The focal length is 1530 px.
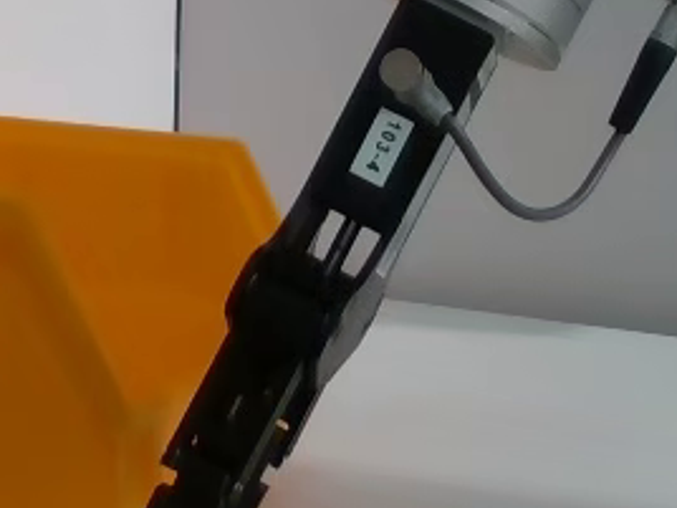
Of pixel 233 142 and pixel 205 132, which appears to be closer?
pixel 233 142

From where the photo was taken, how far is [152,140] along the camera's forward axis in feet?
1.831

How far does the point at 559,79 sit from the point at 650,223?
9.1 cm

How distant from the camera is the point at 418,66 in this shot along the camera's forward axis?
1.265 feet

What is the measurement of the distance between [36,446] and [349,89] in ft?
1.435

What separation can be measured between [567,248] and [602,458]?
0.250 metres

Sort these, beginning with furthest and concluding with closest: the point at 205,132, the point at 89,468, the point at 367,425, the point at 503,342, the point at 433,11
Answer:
the point at 205,132
the point at 503,342
the point at 367,425
the point at 89,468
the point at 433,11

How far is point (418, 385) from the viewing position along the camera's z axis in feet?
2.243

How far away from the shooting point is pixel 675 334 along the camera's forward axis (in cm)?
81.7

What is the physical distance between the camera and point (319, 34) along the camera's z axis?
0.850m

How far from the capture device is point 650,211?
81.0 centimetres

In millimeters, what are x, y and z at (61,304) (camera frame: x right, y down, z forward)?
(-75, 14, 431)

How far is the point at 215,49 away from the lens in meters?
0.871

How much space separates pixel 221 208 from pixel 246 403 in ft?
0.546

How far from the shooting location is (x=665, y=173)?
2.637 feet

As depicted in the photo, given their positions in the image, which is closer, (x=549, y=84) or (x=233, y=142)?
(x=233, y=142)

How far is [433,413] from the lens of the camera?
64.2cm

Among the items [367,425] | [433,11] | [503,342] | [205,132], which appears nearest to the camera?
[433,11]

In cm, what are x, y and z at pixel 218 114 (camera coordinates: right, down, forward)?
(-6.8, -7.9, 87.7)

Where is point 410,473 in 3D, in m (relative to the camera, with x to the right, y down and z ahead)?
(0.027, 0.081, 0.572)

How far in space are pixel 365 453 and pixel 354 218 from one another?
0.715ft

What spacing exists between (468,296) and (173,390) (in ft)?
1.345

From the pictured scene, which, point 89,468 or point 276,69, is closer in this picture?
point 89,468
